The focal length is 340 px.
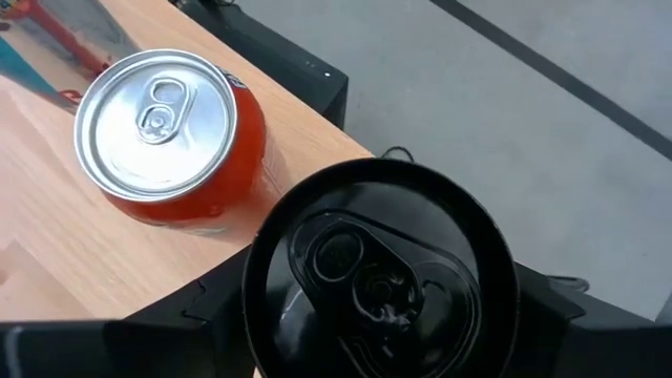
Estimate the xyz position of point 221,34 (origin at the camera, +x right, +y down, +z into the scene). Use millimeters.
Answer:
(-290, -407, 874)

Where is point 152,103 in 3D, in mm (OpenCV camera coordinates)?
(-62, -31, 117)

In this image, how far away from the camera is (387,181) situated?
0.262 ft

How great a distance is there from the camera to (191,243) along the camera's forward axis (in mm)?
226

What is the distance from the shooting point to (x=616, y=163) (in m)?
1.313

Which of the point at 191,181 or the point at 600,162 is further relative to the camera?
the point at 600,162

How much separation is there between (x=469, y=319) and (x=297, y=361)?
3.7 cm

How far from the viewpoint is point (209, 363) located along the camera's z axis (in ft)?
0.198

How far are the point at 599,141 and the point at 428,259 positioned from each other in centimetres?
164.0

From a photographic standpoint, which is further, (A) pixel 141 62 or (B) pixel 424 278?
(A) pixel 141 62

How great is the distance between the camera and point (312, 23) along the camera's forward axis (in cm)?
144.7

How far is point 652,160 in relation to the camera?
4.318 feet

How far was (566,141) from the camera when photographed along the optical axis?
133.3cm

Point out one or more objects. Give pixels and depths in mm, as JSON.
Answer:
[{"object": "orange can", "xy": [163, 130], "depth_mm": 114}, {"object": "black-topped can", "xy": [378, 277], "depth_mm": 71}]

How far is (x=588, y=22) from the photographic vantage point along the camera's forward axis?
4.789 feet

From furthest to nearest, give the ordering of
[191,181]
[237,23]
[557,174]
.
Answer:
[557,174] → [237,23] → [191,181]

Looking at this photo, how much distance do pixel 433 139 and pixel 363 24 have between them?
1.910 ft

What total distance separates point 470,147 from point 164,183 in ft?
4.457
